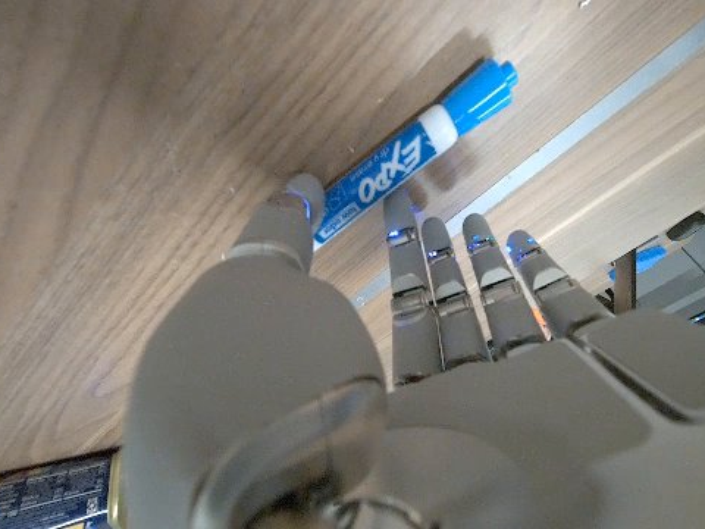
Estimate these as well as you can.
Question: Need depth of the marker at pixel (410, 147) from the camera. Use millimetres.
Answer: 126

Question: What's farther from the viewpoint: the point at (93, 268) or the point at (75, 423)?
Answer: point at (75, 423)

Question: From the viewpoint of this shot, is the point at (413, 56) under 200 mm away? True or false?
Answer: true

